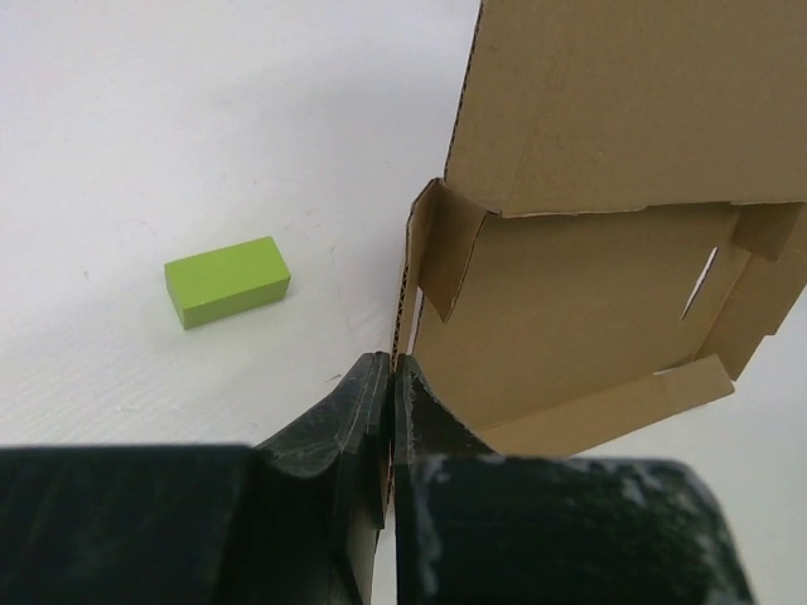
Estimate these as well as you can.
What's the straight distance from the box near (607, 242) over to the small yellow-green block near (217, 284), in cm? About 17.2 cm, straight-line.
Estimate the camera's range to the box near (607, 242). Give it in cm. Its depth is about 21.3 cm.
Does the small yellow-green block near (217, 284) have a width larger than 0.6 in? Yep
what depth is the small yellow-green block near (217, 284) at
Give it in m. Somewhere near 0.220 m.
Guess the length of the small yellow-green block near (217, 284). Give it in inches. About 2.0 in, I think.
